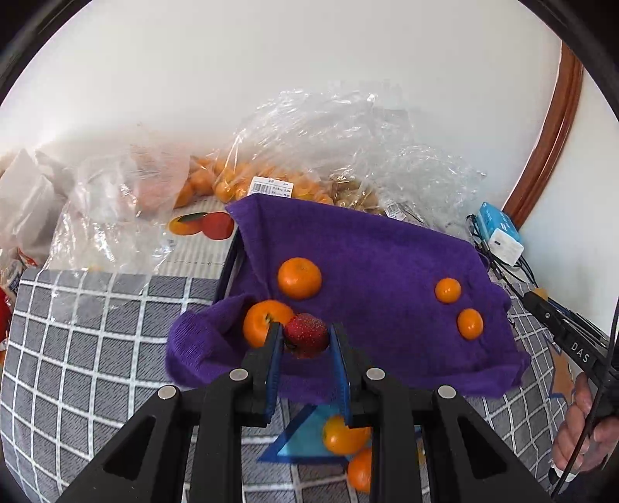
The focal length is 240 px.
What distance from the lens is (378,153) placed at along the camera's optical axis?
0.329 metres

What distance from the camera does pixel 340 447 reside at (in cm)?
12.6

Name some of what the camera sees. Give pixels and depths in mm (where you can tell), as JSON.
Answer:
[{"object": "grey checked cloth", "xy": [77, 348]}, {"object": "purple towel", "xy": [379, 255], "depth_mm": 287}, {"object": "orange", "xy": [262, 321]}, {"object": "red strawberry", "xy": [306, 335], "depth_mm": 115}]

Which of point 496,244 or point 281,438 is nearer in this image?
point 281,438

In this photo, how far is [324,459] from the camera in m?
0.134

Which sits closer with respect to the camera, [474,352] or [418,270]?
[474,352]

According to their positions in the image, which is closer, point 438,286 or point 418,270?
point 438,286

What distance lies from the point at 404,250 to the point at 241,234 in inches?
8.23

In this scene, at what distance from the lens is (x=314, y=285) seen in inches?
8.31

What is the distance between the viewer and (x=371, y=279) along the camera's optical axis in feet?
0.845

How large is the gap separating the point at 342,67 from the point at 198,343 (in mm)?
392

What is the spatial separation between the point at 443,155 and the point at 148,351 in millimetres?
454

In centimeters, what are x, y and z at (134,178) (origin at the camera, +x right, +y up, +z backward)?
(-20.1, 10.6, -21.0)

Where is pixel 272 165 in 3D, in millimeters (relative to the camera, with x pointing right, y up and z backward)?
(-47, 143, -305)

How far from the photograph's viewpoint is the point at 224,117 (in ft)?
0.984

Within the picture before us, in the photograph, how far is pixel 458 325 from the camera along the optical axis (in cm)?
22.9

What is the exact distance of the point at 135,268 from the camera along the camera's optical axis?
0.634 feet

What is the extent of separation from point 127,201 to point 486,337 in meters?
0.453
